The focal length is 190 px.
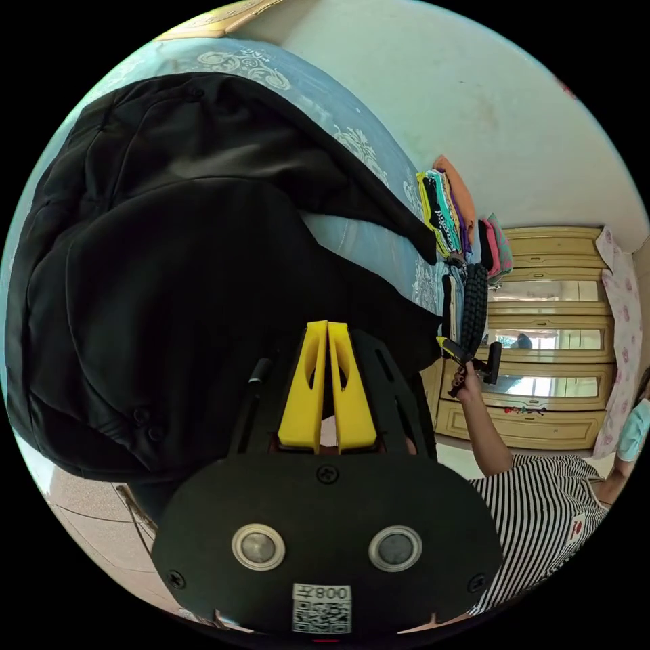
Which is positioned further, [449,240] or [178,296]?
[449,240]

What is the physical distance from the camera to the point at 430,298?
2.428 ft

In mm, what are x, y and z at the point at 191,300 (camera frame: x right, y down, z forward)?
(-131, -30, 156)

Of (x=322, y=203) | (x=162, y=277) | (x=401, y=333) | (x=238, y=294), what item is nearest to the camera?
(x=162, y=277)

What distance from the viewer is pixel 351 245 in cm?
36.0

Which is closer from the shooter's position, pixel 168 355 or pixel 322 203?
pixel 168 355

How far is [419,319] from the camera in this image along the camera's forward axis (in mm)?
594

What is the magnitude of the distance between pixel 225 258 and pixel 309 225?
6.51 inches

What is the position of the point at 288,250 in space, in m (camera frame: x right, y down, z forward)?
(-0.048, -0.101, 0.223)

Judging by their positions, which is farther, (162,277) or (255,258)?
(255,258)

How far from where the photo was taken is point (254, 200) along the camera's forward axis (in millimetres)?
174

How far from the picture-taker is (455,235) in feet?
2.579

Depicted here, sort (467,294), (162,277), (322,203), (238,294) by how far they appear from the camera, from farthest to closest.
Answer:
(467,294), (322,203), (238,294), (162,277)

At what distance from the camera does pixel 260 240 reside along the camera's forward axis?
0.196 metres

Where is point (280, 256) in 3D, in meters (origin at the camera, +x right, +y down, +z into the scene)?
(-0.056, -0.091, 0.218)

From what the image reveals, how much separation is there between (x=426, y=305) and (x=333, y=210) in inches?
22.05

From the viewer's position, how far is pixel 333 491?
1.69 inches

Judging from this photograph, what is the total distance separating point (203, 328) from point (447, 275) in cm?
97.1

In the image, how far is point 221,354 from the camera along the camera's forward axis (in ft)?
0.598

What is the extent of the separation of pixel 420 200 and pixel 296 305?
96.5cm

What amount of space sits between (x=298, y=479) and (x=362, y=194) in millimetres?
503

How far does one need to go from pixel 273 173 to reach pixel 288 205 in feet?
0.151

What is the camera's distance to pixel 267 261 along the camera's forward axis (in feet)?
0.683
